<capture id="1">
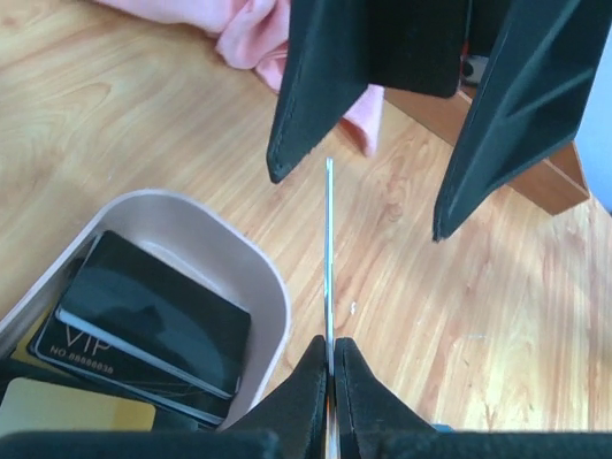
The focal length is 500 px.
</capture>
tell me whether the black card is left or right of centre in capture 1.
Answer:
left
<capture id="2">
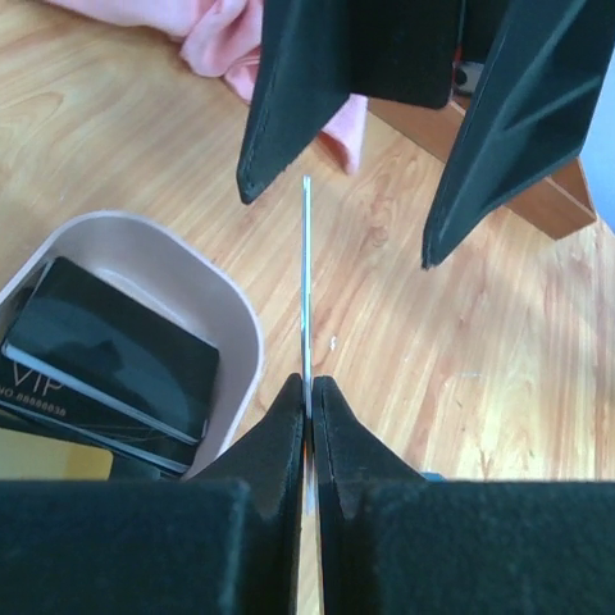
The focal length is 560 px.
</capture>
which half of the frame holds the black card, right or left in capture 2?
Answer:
left
